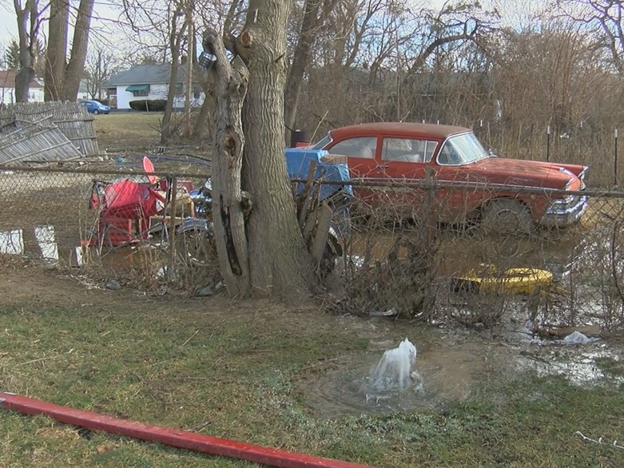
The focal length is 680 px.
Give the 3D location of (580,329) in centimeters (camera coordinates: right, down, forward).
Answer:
(210, 75, 535)

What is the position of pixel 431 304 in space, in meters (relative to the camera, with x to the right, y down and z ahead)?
(0.98, 0.58, 5.60)

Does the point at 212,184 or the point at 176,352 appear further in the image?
the point at 212,184

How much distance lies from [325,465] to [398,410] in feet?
3.14

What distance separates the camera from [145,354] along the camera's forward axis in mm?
4856

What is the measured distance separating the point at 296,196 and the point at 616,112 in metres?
13.3

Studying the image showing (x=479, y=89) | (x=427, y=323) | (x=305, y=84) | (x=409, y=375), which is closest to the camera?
(x=409, y=375)

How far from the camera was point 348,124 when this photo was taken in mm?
20334

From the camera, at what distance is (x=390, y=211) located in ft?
18.5

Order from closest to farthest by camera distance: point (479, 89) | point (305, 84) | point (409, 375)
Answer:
point (409, 375) → point (479, 89) → point (305, 84)

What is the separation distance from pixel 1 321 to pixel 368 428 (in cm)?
344

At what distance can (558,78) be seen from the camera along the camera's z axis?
16.8m

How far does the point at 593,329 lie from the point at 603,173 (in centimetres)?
1116

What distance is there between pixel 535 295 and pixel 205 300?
2901mm

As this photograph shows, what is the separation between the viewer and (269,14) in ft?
19.5

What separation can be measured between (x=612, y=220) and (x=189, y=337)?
3.34 m

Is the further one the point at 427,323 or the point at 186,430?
the point at 427,323

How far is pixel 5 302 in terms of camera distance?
619cm

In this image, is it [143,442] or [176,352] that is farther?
[176,352]

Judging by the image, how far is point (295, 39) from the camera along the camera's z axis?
66.6 ft

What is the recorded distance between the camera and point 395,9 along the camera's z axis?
752 inches

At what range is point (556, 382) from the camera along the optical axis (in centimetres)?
431

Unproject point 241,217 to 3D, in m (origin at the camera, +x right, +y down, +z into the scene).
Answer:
(-0.62, -0.15, 6.01)
